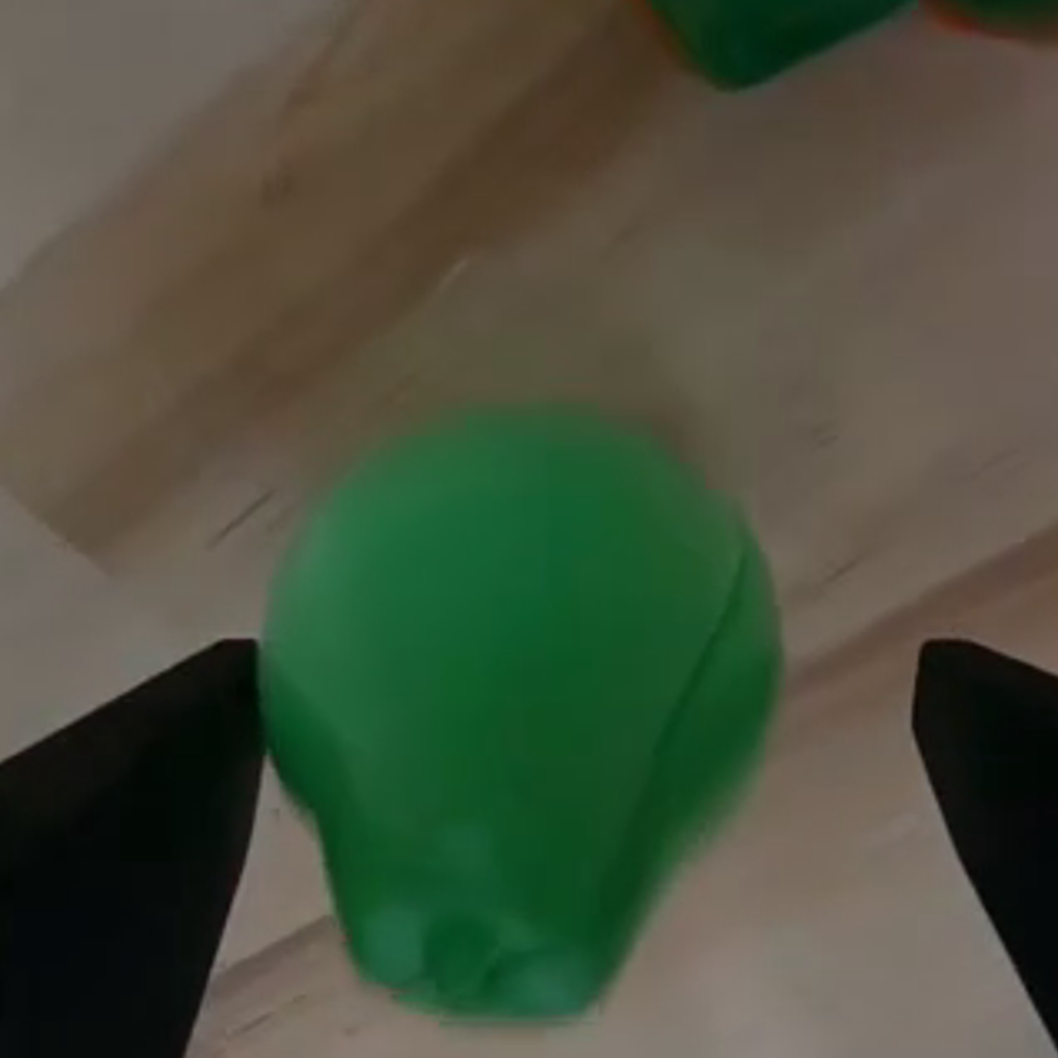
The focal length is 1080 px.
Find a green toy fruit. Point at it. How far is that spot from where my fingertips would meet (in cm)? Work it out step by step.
Where the fingertips would meet: pixel (600, 699), depth ≈ 11.0 cm
Green toy fruit: pixel (520, 713), depth ≈ 8.3 cm
Ahead = object depth − fingertip depth = 8.3 − 11.0 = -2.7 cm
Right of the fingertips ≈ -0.9 cm
Down from the fingertips ≈ -0.4 cm
Distance = √(ahead² + right² + down²) = √((-2.7)² + (-0.9)² + (-0.4)²) = 2.9 cm
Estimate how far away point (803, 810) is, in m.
0.151
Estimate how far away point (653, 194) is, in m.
0.106
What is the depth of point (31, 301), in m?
0.111
